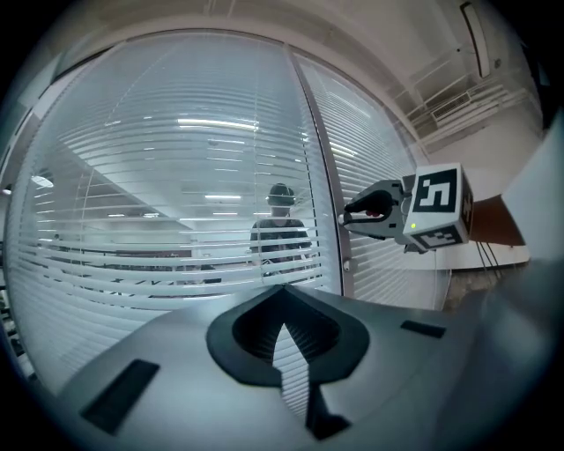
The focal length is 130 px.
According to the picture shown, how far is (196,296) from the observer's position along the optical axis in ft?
0.530

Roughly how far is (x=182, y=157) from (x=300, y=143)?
0.244m

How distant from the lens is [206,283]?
172 mm

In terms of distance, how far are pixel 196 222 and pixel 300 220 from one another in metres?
0.181

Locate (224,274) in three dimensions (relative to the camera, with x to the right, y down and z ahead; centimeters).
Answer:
(-9.0, 7.8, 18.6)

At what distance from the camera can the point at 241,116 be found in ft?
0.767

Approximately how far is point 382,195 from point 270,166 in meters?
0.214

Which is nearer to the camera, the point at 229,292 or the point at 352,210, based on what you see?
the point at 229,292

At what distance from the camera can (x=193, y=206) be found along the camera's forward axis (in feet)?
0.603

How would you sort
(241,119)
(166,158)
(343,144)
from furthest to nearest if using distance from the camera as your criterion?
(343,144) > (241,119) > (166,158)

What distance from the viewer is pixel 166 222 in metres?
0.164

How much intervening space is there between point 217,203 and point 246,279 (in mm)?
129

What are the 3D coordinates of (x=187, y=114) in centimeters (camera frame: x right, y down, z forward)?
(-19.3, -22.1, 18.6)

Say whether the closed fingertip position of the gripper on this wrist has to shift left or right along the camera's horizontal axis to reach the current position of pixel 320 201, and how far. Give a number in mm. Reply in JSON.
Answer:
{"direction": "right", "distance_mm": 70}

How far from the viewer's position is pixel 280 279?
0.216 meters

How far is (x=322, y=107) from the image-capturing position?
34.3 centimetres

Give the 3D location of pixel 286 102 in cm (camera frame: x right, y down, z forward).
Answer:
(1.0, -33.5, 29.2)

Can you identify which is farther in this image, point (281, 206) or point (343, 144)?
point (343, 144)

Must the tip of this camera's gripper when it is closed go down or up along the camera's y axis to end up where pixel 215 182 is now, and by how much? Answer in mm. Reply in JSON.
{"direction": "up", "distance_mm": 120}

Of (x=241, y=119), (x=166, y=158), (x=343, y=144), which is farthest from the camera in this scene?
(x=343, y=144)

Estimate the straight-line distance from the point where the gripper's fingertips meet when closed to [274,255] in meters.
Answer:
0.115

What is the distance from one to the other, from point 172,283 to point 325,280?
0.265 m

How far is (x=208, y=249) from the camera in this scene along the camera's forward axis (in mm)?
184

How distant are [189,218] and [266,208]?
0.415 feet

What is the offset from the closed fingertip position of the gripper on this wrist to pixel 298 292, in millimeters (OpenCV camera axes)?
(2, -5, -25)

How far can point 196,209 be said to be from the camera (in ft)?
0.608
